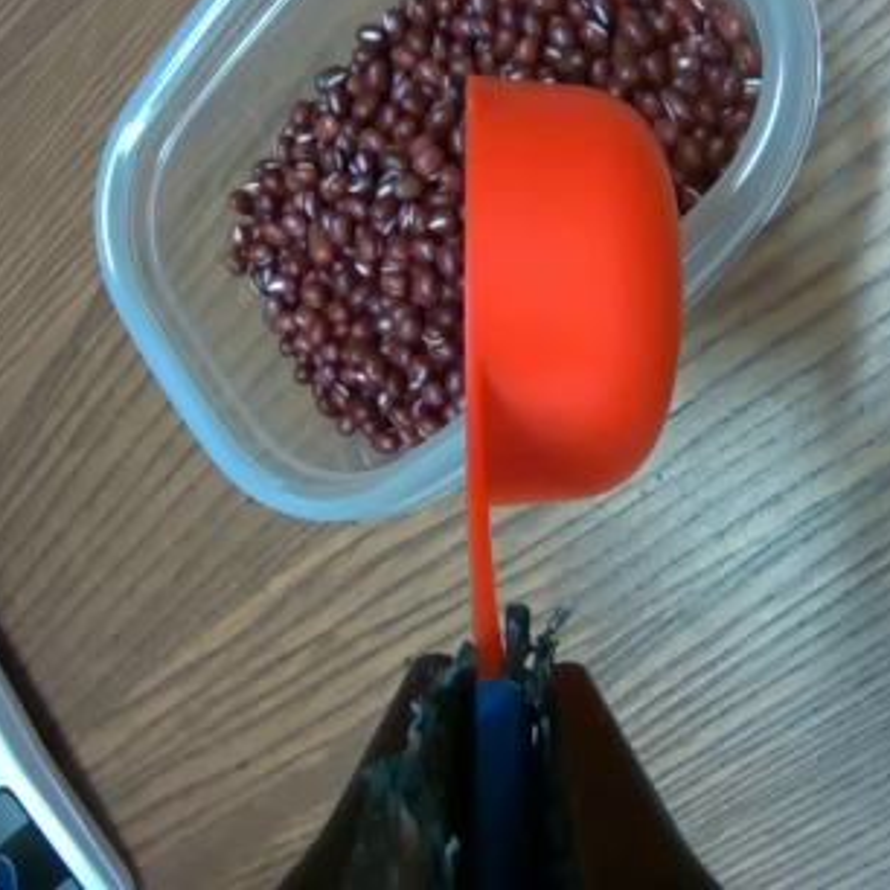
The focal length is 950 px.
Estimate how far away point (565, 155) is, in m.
0.119
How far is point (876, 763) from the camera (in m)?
0.232
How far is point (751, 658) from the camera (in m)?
0.243
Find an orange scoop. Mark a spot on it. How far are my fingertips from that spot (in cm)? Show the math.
Where the fingertips would meet: at (528, 709), depth ≈ 9.5 cm
Orange scoop: at (574, 222), depth ≈ 11.5 cm
Ahead = object depth - fingertip depth = 11.5 - 9.5 = 2.0 cm
Right of the fingertips ≈ 0.6 cm
Down from the fingertips ≈ -5.2 cm
Distance = sqrt(ahead^2 + right^2 + down^2) = sqrt(2.0^2 + 0.6^2 + (-5.2)^2) = 5.6 cm
